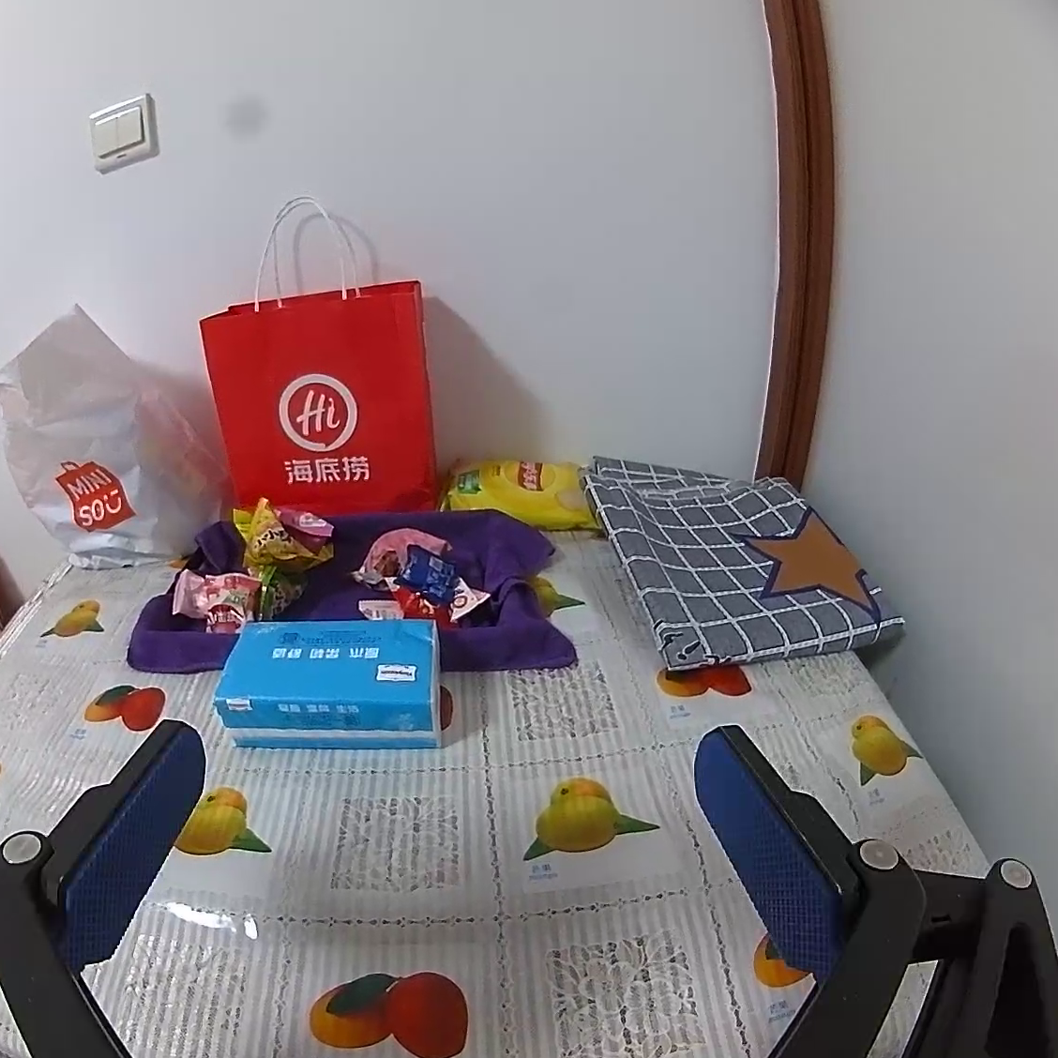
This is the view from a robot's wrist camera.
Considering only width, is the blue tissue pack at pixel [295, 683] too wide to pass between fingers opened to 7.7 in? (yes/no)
no
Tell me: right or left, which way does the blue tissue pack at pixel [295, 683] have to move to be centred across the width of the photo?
right
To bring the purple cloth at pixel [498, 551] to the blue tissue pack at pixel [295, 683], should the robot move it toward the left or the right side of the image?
left
